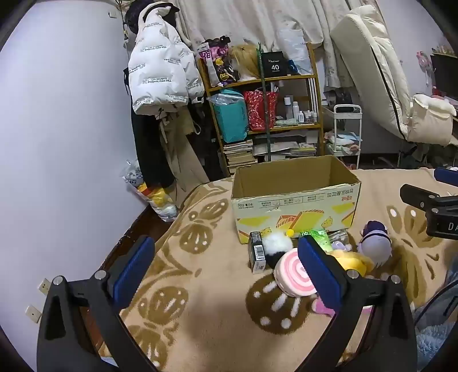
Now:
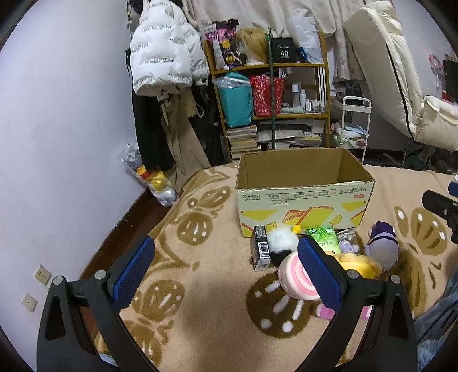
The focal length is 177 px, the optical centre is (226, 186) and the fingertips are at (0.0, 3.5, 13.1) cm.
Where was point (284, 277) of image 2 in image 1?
[280, 277]
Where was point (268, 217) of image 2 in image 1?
[263, 223]
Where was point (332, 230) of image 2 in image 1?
[324, 232]
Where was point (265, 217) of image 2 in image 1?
[260, 223]
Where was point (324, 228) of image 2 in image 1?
[316, 230]
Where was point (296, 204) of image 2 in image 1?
[288, 210]
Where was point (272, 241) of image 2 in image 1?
[267, 245]
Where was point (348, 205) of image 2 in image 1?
[338, 208]
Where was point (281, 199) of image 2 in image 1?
[273, 205]
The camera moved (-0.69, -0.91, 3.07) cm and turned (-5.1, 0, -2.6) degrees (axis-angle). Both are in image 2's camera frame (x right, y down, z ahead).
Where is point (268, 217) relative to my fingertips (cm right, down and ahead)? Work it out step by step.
Match in image 1: (263, 223)
Lens distortion: small
Corrected for the turn = (263, 223) rotated by (5.1, 0, 2.6) degrees = (261, 208)
Shift in y = 208 - 217 = -9 px, too small to triangulate
Depth ~ 28.9 cm
Right of the camera ~ 7.1 cm
Down from the camera ~ 5.2 cm
From the fingertips = (right, down, depth) - fingertips = (7.1, 5.2, 28.9) - (0.0, 3.5, 13.1) = (7.1, 1.7, 15.8) cm
Between the fingers? no
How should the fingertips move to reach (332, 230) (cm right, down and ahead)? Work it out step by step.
Match in image 1: (324, 232)
Lens distortion: too large to triangulate
Depth ~ 26.9 cm
Right of the camera ~ 19.1 cm
Down from the camera ~ 8.0 cm
From the fingertips = (right, down, depth) - fingertips = (19.1, 8.0, 26.9) - (0.0, 3.5, 13.1) = (19.1, 4.5, 13.8) cm
Between the fingers? no
